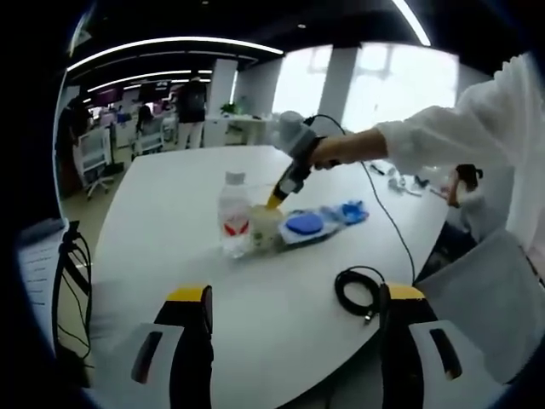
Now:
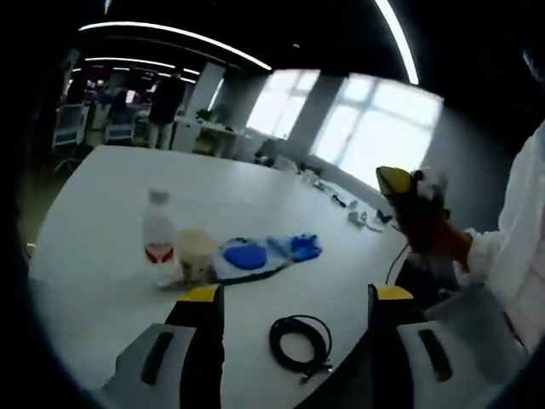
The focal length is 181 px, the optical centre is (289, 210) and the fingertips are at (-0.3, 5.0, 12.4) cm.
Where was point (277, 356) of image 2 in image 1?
[343, 302]
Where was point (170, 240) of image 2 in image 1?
[247, 213]
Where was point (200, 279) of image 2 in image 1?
[269, 247]
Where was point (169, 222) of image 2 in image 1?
[245, 199]
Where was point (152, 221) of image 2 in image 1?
[229, 200]
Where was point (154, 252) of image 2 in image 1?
[233, 226]
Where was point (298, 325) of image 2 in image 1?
[357, 276]
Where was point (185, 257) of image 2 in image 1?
[258, 228]
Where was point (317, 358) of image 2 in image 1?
[375, 302]
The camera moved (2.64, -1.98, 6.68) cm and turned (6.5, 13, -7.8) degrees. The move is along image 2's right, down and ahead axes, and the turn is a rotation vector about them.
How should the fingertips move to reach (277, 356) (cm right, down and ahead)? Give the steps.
Same point in image 1: (343, 302)
Lens distortion: too large to triangulate
Estimated depth ≈ 21.4 cm
Right of the camera ≈ -1.9 cm
Down from the camera ≈ 22.7 cm
Offset = (right, down, depth) − fingertips = (-1.9, 22.7, 21.4) − (-0.3, 5.0, 12.4) = (-1.6, 17.7, 9.0) cm
Between the fingers? no
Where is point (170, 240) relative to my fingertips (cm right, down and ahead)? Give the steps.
Same point in image 1: (247, 213)
Lens distortion: too large to triangulate
Estimated depth ≈ 21.9 cm
Right of the camera ≈ -17.3 cm
Down from the camera ≈ 4.3 cm
Offset = (right, down, depth) − fingertips = (-17.3, 4.3, 21.9) − (-0.3, 5.0, 12.4) = (-17.0, -0.7, 9.5) cm
Between the fingers? no
